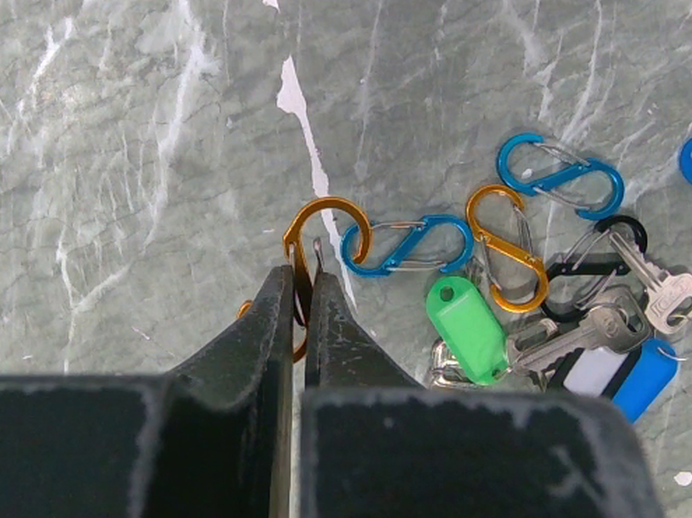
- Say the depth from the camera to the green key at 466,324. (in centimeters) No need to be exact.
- 22 centimeters.
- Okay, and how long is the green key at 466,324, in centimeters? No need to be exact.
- 5 centimeters.
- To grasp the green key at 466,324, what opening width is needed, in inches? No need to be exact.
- 1 inch.
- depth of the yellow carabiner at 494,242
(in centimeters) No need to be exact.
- 21 centimeters.
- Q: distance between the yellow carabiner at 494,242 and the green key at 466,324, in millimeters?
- 34 millimeters.
